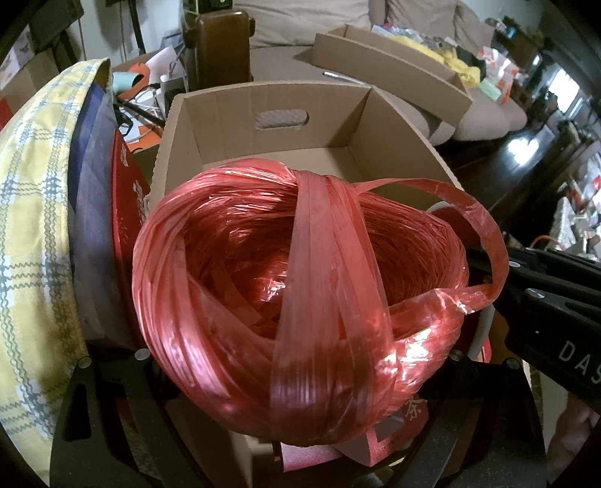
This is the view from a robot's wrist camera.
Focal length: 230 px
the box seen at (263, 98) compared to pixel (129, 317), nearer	pixel (129, 317)
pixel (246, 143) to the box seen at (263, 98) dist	3 in
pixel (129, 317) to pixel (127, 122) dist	17 in
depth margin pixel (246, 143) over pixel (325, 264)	9 in
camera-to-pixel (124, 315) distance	4 in
